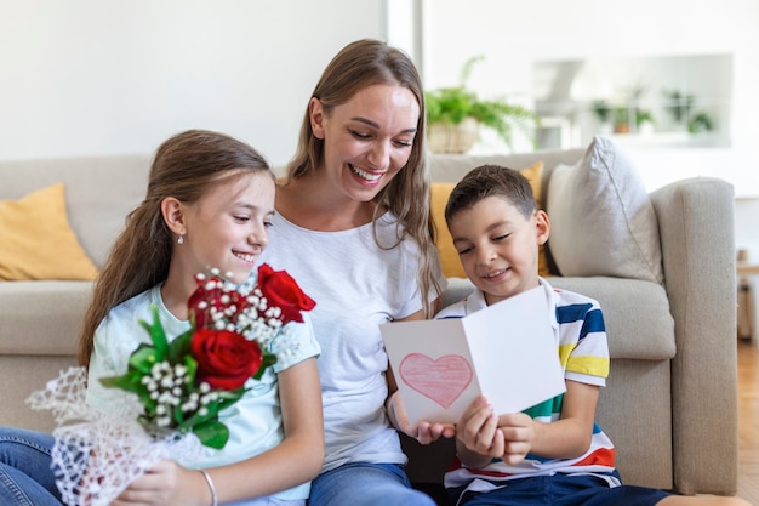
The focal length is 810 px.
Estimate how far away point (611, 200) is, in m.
1.943
